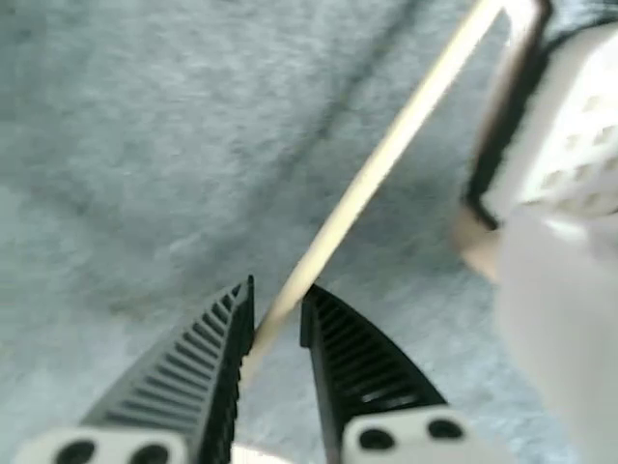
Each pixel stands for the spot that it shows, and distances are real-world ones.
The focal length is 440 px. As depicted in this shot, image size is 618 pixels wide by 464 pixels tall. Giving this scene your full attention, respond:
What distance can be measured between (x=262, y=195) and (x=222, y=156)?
0.02 m

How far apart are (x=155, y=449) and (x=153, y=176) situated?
81 mm

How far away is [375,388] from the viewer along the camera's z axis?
89 millimetres

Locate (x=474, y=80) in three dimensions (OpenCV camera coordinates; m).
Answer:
(0.051, -0.044, 0.130)

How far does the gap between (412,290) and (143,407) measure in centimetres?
10.6

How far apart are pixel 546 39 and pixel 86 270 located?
6.15 inches

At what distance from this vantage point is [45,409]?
16.6 centimetres

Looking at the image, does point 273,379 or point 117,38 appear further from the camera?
point 273,379

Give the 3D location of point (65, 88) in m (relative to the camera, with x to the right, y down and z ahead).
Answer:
(-0.063, -0.037, 0.117)

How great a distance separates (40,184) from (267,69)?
74 mm

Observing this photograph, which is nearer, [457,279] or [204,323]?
[204,323]

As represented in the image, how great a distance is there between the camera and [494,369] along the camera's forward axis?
0.606 ft

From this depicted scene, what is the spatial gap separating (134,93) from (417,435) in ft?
0.35

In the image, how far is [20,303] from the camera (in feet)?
0.48

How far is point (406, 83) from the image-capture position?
128 millimetres

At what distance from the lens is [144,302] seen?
5.88 inches

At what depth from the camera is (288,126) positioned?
12.9cm

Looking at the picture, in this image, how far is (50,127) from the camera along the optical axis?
12.1cm

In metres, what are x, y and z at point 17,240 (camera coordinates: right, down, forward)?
(-0.087, 0.003, 0.136)

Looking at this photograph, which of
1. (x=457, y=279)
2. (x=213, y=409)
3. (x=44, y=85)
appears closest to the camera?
(x=213, y=409)

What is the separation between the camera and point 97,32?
112 mm

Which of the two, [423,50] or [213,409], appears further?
[423,50]

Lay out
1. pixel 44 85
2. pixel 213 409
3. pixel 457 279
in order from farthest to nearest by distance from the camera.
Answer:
pixel 457 279 → pixel 44 85 → pixel 213 409
